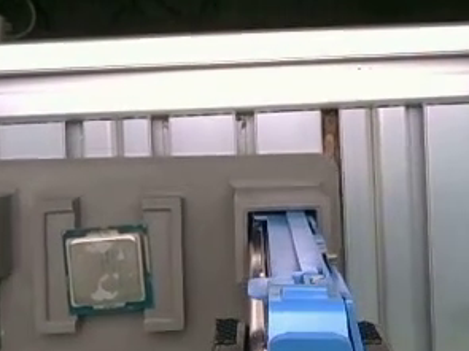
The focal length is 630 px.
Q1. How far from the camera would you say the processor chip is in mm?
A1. Approx. 271mm.

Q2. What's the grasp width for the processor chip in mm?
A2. Approx. 34mm.

